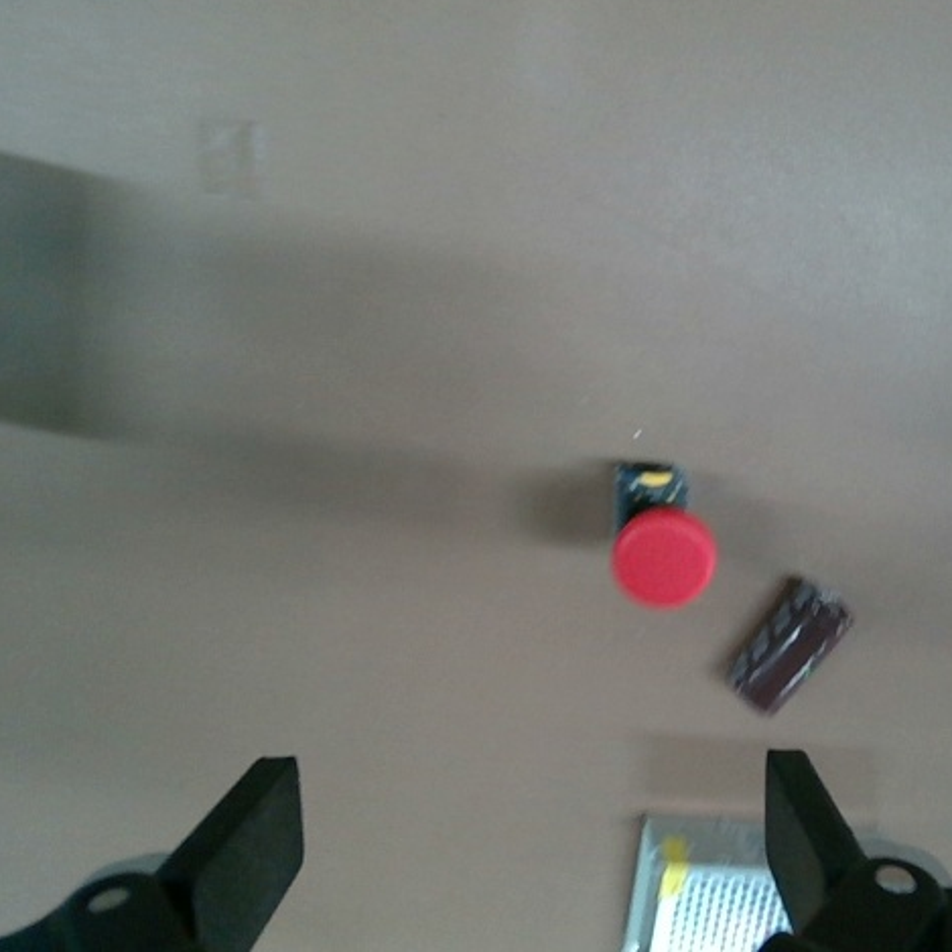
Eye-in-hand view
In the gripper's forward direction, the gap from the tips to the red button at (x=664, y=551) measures 0.125 m.
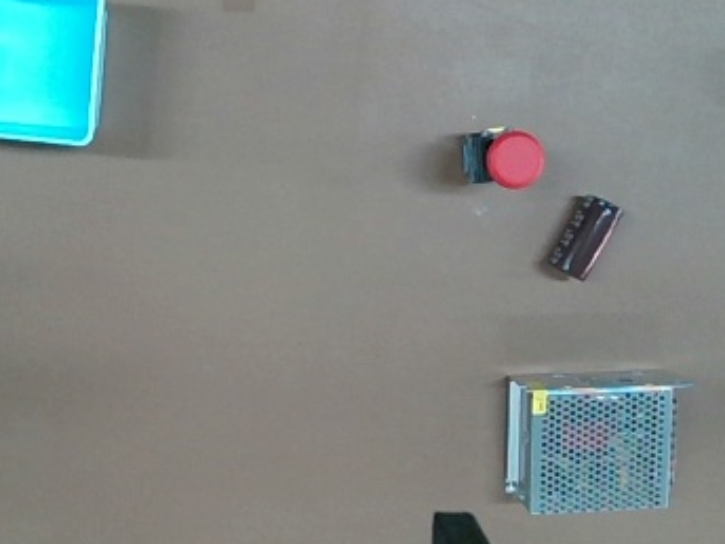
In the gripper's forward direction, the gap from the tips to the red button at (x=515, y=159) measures 0.387 m.
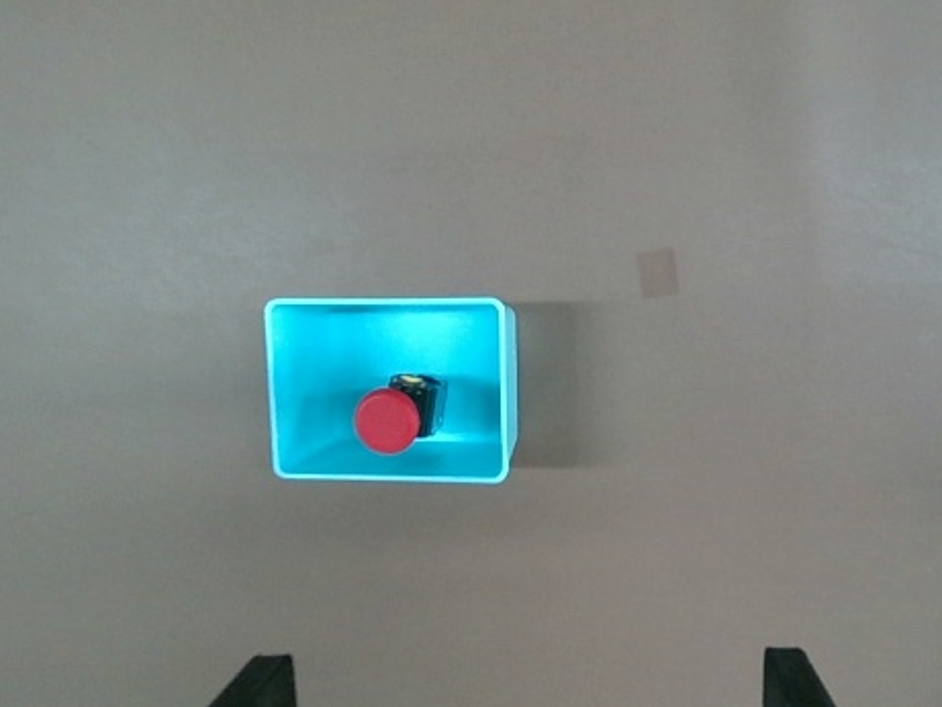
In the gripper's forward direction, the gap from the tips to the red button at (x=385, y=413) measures 0.294 m.
